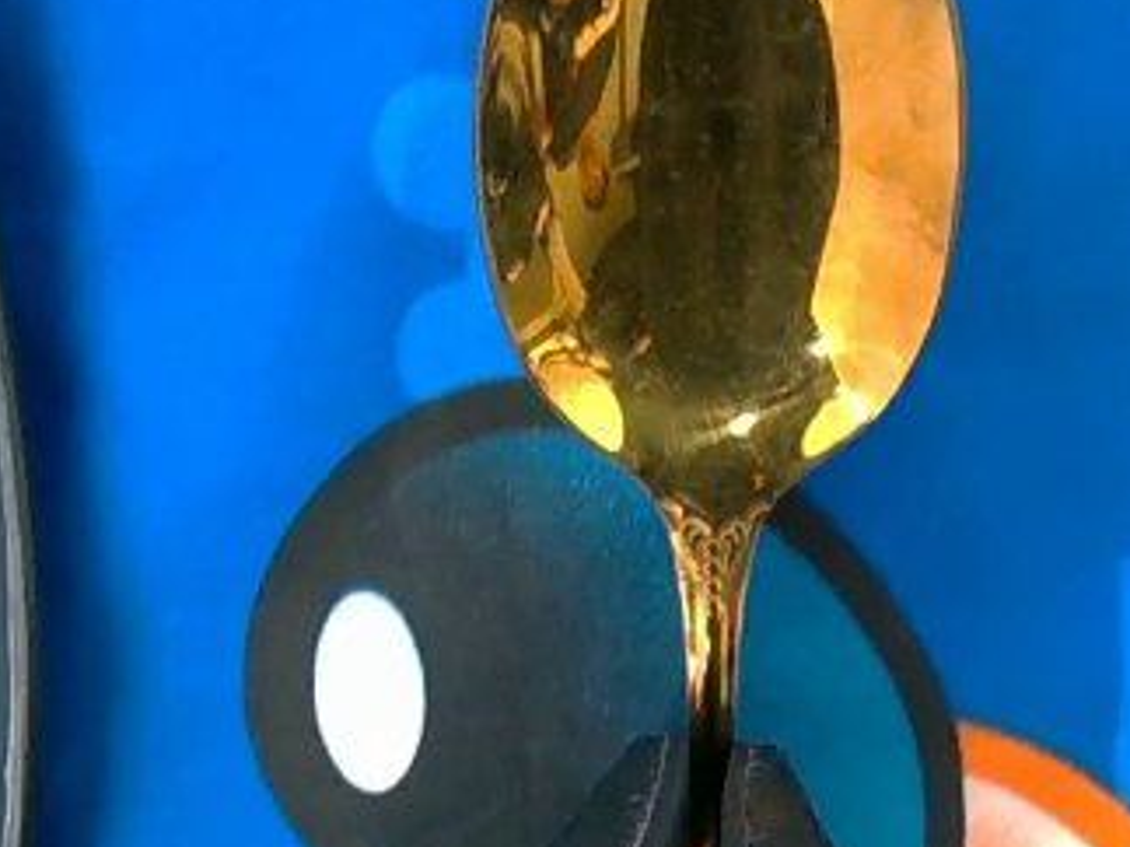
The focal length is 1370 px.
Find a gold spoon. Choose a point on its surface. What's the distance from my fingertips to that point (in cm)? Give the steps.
Where the fingertips would meet: at (711, 769), depth ~ 14.9 cm
Gold spoon: at (718, 145), depth ~ 9.8 cm
Ahead = object depth - fingertip depth = 9.8 - 14.9 = -5.1 cm
Right of the fingertips ~ 0.2 cm
Down from the fingertips ~ -5.0 cm
Total distance = sqrt(ahead**2 + right**2 + down**2) = sqrt((-5.1)**2 + 0.2**2 + (-5.0)**2) = 7.1 cm
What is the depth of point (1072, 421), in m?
0.156
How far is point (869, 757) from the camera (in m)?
0.161
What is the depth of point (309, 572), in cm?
15.1
